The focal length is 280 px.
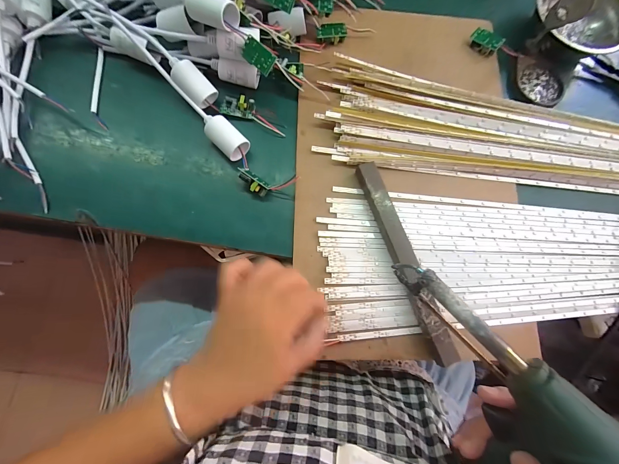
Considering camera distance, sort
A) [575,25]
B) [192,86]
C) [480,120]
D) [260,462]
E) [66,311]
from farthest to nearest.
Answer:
[66,311], [575,25], [480,120], [192,86], [260,462]

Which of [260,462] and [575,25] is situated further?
[575,25]

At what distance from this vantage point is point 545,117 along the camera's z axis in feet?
1.10

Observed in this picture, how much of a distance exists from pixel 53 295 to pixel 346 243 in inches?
48.94

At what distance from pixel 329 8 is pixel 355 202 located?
0.24 metres

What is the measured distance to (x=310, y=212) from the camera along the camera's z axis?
30.2 centimetres

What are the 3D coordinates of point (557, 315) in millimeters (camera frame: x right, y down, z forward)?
(270, 90, 298)

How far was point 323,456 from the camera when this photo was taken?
0.19 meters

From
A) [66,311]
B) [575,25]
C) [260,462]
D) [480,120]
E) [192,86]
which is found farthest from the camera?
[66,311]

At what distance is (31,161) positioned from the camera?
11.55 inches

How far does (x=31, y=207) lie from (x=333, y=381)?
36.7 centimetres

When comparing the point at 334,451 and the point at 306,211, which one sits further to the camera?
the point at 306,211

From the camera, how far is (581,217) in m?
0.33

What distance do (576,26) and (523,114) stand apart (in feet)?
0.54

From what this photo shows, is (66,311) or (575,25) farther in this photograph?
(66,311)

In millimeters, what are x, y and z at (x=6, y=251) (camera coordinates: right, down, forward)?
(-943, 59, 858)

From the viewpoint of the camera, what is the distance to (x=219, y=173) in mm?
308

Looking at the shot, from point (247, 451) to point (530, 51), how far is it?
53.0cm

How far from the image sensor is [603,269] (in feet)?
1.03

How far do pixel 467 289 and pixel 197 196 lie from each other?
310 mm

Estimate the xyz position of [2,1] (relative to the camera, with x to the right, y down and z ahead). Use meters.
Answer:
(-0.319, -0.240, 0.286)

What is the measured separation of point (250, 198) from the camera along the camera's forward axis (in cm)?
30.8

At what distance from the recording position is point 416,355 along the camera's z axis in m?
0.28
